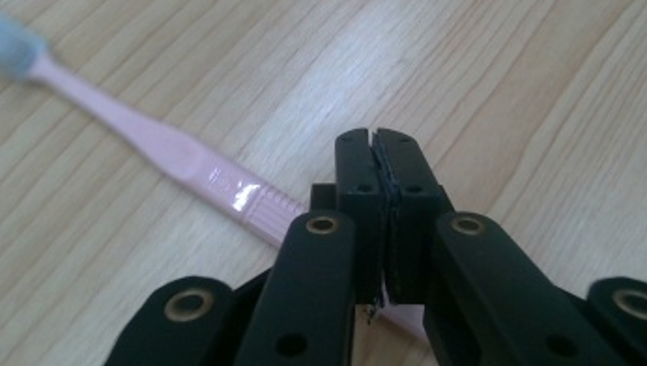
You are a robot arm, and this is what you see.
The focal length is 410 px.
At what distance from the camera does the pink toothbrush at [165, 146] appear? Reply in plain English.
The distance between the lens and the pink toothbrush at [165, 146] is 4.5 inches.
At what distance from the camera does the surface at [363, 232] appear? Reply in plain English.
The distance between the lens and the surface at [363, 232] is 3.2 inches.
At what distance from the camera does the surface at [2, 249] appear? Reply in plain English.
The distance between the lens and the surface at [2, 249] is 4.3 inches.
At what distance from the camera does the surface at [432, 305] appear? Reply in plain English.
The distance between the lens and the surface at [432, 305] is 3.1 inches.
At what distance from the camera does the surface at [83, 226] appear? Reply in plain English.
The distance between the lens and the surface at [83, 226] is 4.3 inches.
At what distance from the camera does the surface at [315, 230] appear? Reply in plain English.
The distance between the lens and the surface at [315, 230] is 2.9 inches.
